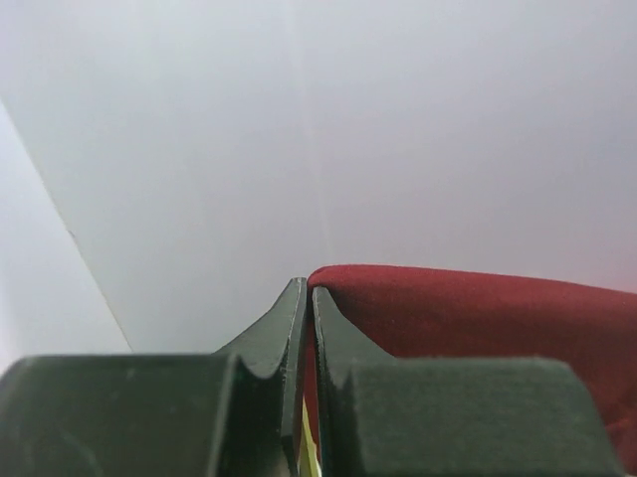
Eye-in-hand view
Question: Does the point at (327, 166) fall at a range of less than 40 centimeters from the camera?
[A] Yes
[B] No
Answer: [B]

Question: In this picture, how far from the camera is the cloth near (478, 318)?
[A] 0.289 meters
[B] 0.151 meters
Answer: [B]

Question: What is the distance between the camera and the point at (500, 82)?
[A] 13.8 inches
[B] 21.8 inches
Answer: [B]

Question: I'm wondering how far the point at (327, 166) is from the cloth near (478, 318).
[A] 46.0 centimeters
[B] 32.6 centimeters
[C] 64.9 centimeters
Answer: [A]

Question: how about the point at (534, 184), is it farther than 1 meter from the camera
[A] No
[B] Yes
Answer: [A]

